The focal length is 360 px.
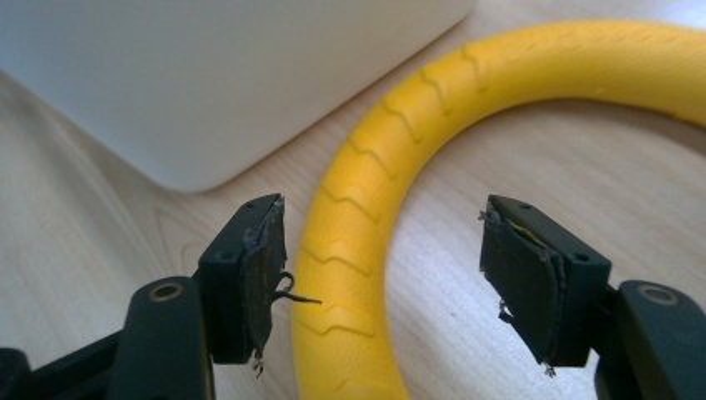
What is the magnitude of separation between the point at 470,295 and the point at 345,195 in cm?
7.9

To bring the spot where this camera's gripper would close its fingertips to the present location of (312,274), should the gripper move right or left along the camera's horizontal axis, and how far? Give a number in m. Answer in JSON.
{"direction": "left", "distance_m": 0.025}

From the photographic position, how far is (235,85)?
158 millimetres

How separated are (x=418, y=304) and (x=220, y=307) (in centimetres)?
12.4

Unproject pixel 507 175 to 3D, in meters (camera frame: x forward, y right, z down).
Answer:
(0.198, 0.085, -0.013)

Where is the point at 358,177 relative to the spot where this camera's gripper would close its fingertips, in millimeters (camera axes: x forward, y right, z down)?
(49, -6, -16)

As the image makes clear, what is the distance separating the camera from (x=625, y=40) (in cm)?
17.9

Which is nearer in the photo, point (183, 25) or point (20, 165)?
point (183, 25)

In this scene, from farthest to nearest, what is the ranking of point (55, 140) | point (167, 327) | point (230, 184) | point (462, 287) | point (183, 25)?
point (55, 140) > point (230, 184) > point (462, 287) > point (183, 25) > point (167, 327)

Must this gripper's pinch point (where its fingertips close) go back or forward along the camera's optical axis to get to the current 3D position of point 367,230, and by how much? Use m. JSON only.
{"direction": "forward", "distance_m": 0.042}

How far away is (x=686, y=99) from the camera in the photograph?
183mm

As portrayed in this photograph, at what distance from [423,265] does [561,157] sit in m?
0.100

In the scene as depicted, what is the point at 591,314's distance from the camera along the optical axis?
6.9 cm

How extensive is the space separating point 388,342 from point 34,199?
0.743 ft

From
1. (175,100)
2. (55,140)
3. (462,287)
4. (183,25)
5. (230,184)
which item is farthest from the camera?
(55,140)

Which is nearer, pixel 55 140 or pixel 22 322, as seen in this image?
pixel 22 322

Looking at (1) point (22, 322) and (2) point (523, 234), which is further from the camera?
(1) point (22, 322)

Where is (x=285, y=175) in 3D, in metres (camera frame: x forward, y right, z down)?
(0.209, -0.038, -0.014)

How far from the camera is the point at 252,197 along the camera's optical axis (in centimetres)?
20.5

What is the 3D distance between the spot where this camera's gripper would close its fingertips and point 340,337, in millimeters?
51

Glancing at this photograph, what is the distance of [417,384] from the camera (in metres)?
0.161

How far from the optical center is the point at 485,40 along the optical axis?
0.187 meters

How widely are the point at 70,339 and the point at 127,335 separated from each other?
17.3cm

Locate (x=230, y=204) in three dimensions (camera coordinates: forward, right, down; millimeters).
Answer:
(205, -69, 3)

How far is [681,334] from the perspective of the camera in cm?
5.5

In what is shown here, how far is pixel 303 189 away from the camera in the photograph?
0.205 meters

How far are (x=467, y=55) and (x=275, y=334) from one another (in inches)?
6.60
